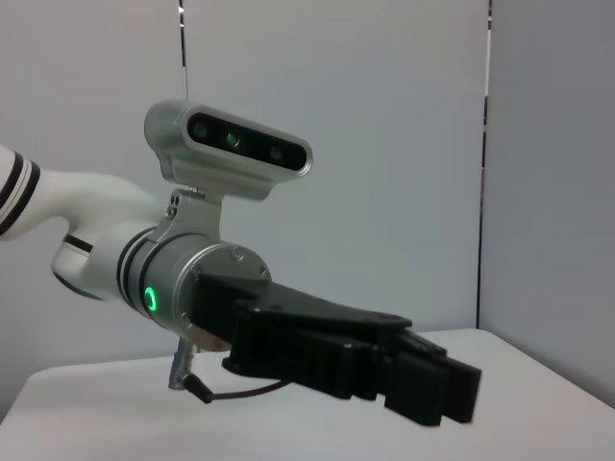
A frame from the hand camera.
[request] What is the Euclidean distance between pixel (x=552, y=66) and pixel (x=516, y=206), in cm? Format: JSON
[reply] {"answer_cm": 17.7}
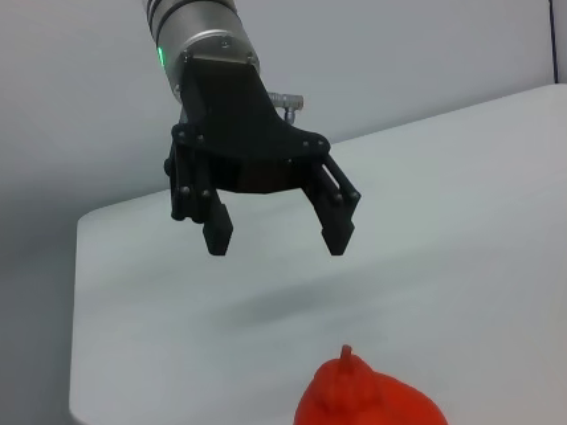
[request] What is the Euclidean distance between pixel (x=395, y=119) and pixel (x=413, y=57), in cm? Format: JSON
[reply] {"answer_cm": 7.5}
